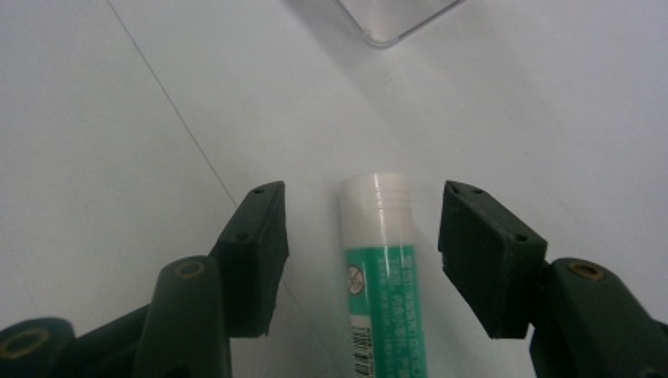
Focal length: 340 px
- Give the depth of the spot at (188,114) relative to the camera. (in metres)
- about 0.157 m
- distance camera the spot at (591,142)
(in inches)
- about 5.6 in
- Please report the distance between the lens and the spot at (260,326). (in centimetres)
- about 7.5 cm
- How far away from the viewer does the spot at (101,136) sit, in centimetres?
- about 15.7 cm
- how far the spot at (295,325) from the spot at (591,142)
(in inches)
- about 5.6 in
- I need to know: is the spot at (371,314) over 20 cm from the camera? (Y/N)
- N
